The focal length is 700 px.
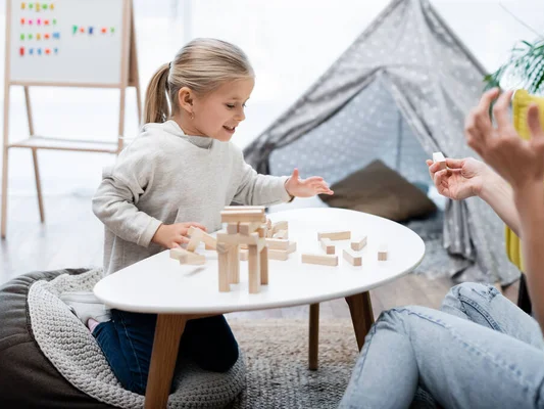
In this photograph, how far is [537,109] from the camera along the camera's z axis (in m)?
0.81

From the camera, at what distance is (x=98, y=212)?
141cm

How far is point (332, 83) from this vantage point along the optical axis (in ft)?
9.96

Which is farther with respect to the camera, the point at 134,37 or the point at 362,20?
the point at 362,20

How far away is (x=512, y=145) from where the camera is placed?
0.83 metres

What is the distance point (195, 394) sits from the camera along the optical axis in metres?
1.42

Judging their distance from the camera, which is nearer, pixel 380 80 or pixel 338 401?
pixel 338 401

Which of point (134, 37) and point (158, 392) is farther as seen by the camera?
point (134, 37)

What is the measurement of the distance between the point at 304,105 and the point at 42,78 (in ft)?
3.74

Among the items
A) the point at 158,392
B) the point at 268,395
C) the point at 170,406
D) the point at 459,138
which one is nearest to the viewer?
the point at 158,392

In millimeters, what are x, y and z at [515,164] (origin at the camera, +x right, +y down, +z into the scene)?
(294, -49, 840)

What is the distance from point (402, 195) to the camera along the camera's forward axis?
3151 millimetres

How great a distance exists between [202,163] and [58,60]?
5.64ft

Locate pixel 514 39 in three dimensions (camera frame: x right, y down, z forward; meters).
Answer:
(1.26, -0.85, 3.61)

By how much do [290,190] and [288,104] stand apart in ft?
7.24

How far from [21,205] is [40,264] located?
1068 mm

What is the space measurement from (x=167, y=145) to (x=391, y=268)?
1.82 ft

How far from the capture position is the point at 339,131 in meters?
3.28

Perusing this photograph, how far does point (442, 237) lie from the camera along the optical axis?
290 cm

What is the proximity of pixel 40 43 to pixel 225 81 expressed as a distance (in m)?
1.81

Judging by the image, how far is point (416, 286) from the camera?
2432 mm

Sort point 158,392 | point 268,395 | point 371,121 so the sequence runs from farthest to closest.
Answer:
point 371,121, point 268,395, point 158,392

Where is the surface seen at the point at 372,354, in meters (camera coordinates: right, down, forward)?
(0.16, 0.24, 1.10)
